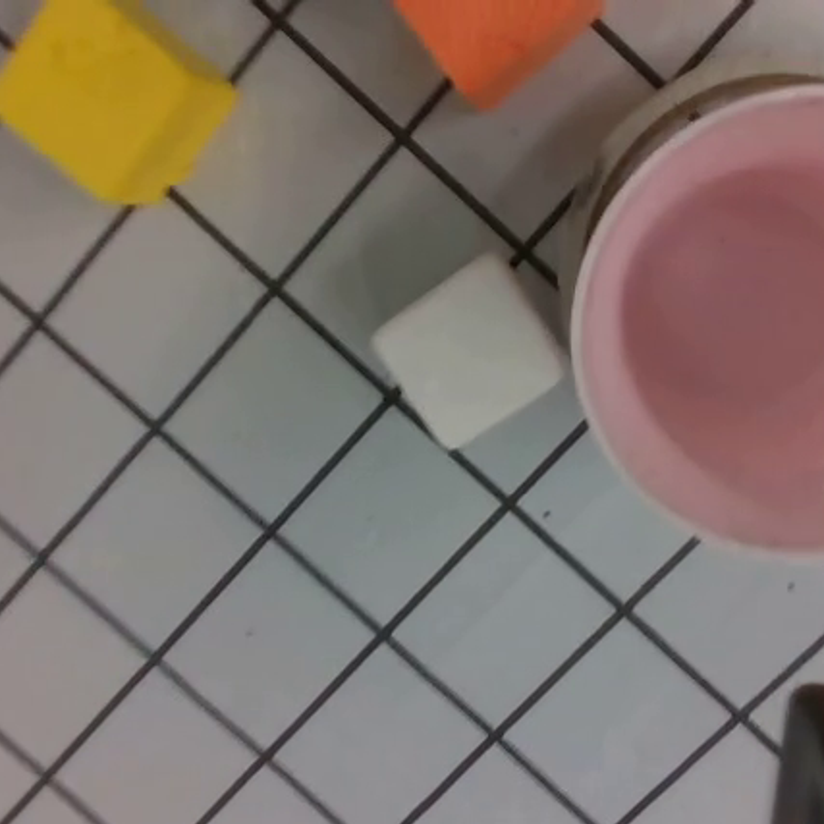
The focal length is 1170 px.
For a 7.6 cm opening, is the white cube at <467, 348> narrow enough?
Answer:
yes
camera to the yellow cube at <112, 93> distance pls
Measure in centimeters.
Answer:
The depth is 25.7 cm.
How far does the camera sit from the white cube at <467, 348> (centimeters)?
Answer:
Its depth is about 26.3 cm.
